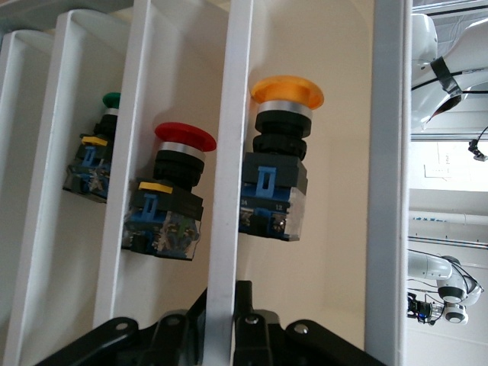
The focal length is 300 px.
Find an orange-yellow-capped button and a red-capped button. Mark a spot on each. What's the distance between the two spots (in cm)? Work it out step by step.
Orange-yellow-capped button: at (288, 88), depth ≈ 14.7 cm
Red-capped button: at (178, 133), depth ≈ 17.2 cm
Difference across the image ≈ 6.3 cm
Depth difference = 17.2 - 14.7 = 2.5 cm
Distance = √(difference across the image² + depth difference²) = √(6.3² + 2.5²) = 6.8 cm
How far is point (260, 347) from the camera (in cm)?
9.3
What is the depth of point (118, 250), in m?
0.15
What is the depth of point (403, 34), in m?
0.11
